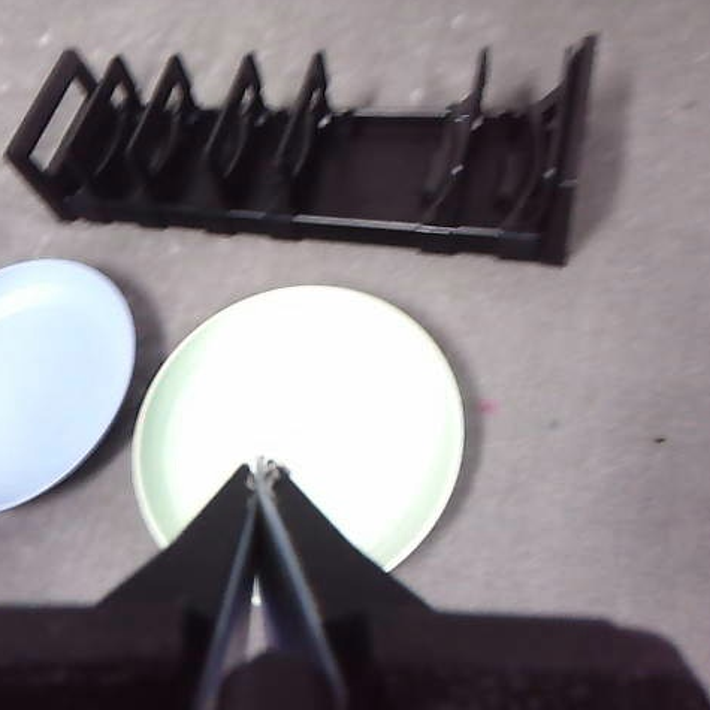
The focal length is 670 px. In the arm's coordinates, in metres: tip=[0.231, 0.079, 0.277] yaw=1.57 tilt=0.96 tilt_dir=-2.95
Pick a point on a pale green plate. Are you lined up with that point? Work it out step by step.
Pale green plate: at (319, 380)
Where the gripper would land, going straight down: (391, 664)
Offset right in the picture ≈ -0.030 m
Offset up in the picture ≈ 0.168 m
Picture right, in the arm's axes = (cos(yaw), sin(yaw)) = (cos(1.57), sin(1.57)) = (0.001, 1.000)
Picture up, in the arm's axes = (-sin(yaw), cos(yaw)) = (-1.000, 0.001)
Move = offset right × picture right + offset up × picture up = -0.030 × (0.001, 1.000) + 0.168 × (-1.000, 0.001) = (-0.168, -0.030) m
New position = tip + move = (0.231, 0.079) + (-0.168, -0.030) = (0.063, 0.049) m
Distance to move = √((-0.168)² + (-0.030)²) = 0.171 m
Lined up (within 0.02 m)? 0.171 ≥ 0.02, so no
